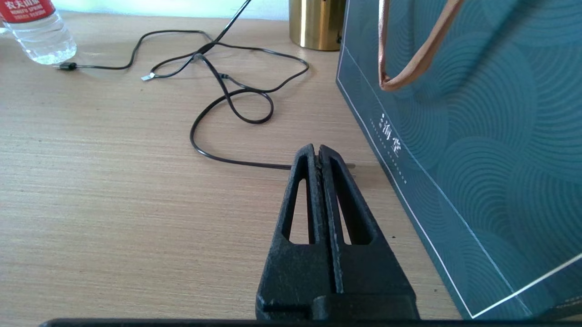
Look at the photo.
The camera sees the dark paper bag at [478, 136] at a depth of 17.6 centimetres.
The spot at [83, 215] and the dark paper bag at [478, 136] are 32.8 centimetres apart.
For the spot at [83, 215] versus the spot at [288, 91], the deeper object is the spot at [288, 91].
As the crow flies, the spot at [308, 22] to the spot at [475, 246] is 42.3 centimetres.
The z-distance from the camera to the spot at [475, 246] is 19.4 centimetres.
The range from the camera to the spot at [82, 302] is 21.9 centimetres.
